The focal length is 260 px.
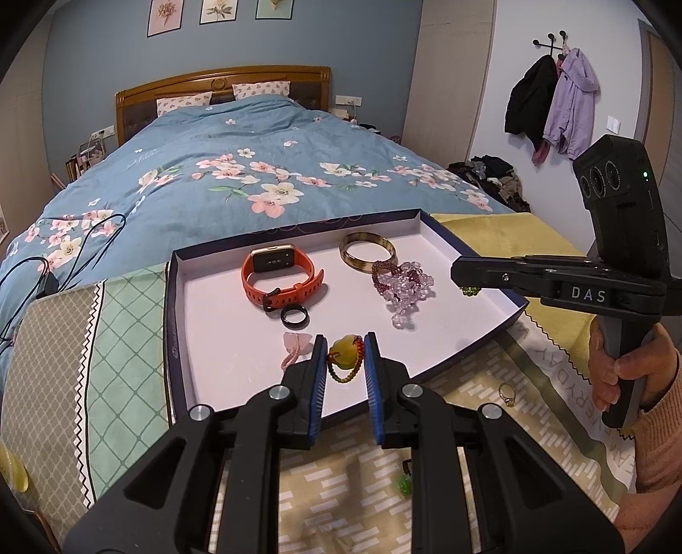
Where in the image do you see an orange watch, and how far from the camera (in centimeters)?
[279,277], 24.5 centimeters

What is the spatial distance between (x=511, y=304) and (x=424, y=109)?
8.113 ft

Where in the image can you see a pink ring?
[296, 350]

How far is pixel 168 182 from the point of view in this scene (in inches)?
19.76

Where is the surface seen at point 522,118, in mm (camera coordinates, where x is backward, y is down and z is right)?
(-1113, -955, 1092)

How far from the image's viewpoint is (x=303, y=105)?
1779mm

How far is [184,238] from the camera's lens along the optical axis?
37.9 cm

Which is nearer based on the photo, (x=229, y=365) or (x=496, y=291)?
(x=229, y=365)

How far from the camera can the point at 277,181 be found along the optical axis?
0.575 meters

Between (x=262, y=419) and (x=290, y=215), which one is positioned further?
(x=290, y=215)

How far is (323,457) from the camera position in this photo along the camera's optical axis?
131 mm

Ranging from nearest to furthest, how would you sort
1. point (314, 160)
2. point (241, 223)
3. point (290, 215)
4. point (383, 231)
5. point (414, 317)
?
point (414, 317) < point (383, 231) < point (241, 223) < point (290, 215) < point (314, 160)

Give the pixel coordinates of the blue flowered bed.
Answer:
[256, 171]

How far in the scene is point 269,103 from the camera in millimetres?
1472

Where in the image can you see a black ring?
(294, 315)

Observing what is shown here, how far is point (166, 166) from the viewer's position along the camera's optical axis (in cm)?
60.4

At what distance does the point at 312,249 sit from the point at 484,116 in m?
2.003

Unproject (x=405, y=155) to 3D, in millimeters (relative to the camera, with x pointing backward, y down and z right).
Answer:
(-1023, -509, 264)

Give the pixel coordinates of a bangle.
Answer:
(368, 255)

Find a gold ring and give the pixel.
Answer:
[507,392]

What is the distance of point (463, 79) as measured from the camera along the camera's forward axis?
59.49 inches

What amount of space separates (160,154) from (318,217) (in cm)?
71.2

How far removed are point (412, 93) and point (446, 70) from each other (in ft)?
1.708
